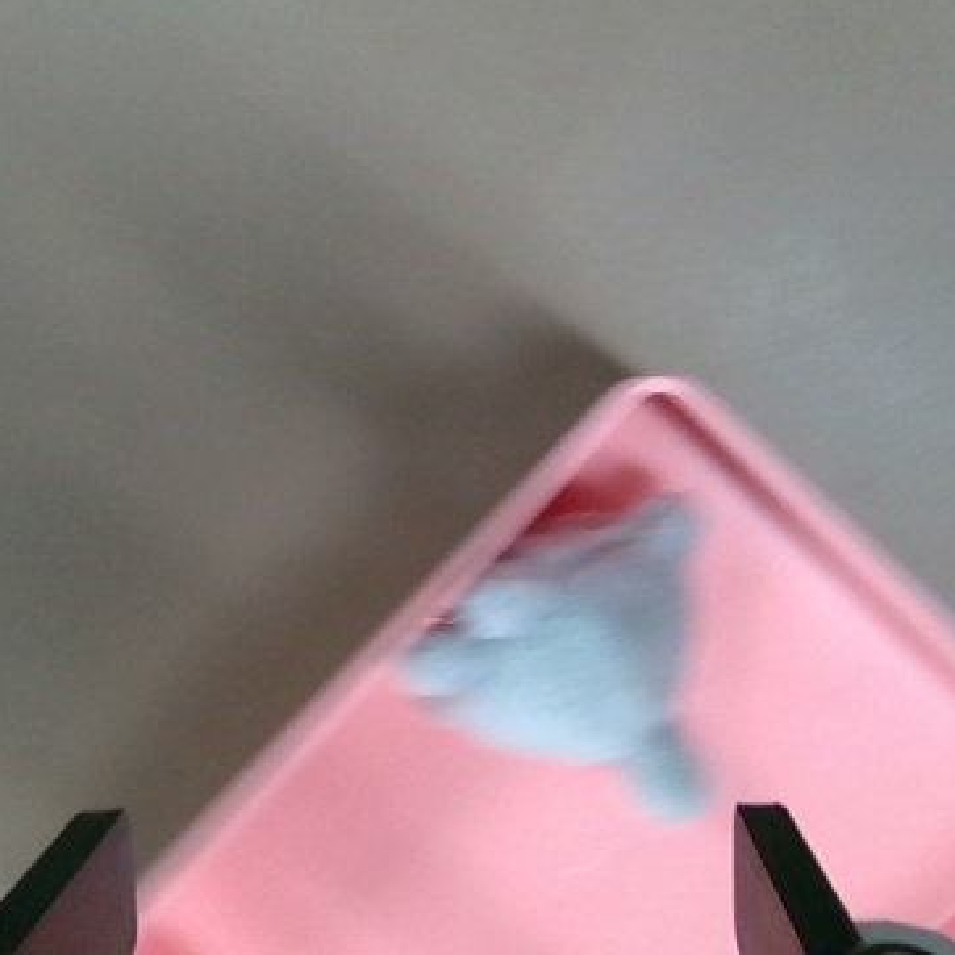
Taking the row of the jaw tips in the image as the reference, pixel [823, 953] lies below it.
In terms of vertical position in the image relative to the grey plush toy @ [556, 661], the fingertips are further down.
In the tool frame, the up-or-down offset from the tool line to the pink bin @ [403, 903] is 14.7 cm down.
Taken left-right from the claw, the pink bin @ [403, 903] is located 2.6 cm left.
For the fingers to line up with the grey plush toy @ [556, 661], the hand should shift 2.9 cm right.
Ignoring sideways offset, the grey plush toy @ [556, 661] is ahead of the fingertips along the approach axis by 13.7 cm.
